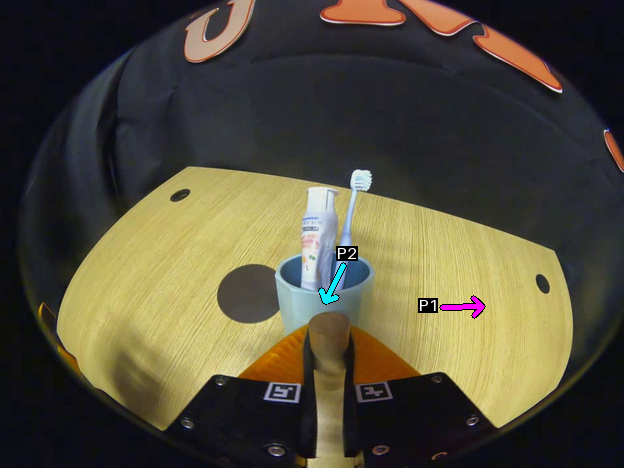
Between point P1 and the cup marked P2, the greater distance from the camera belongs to point P1.
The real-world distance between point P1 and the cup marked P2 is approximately 22.2 cm.
